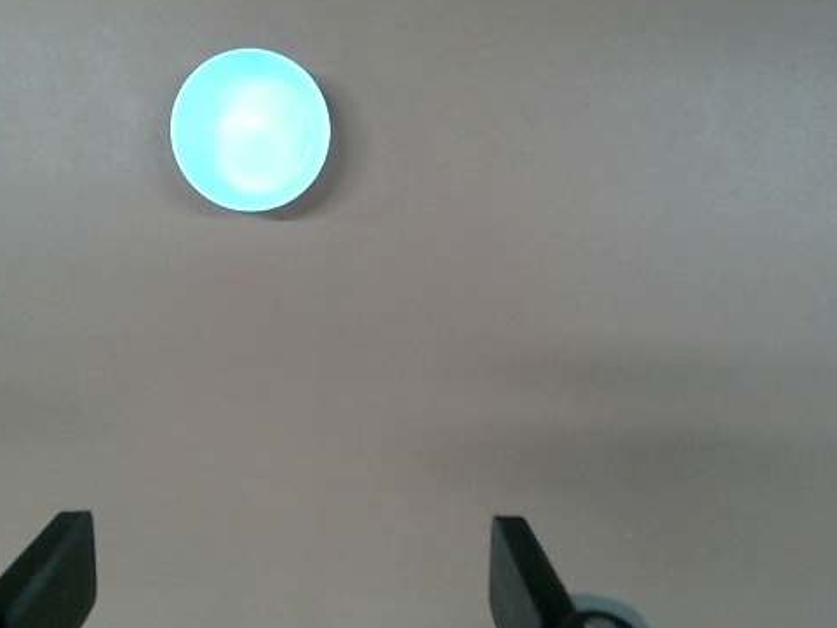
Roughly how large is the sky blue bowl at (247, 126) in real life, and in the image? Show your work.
Real size ≈ 12.3 cm
Edge pixels: (250, 49), (250, 211)
Apparent size = 211 − 49 = 162 px
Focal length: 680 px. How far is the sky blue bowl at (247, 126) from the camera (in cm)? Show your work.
Distance from the camera = focal length × real size ÷ apparent size = 680 × 12.3 ÷ 162 = 51.6 cm
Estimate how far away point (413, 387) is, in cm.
56.6
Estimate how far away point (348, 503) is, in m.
0.578
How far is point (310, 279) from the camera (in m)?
0.560
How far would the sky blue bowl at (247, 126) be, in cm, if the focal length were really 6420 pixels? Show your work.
Distance from the camera = focal length × real size ÷ apparent size = 6420 × 12.3 ÷ 162 = 487.4 cm
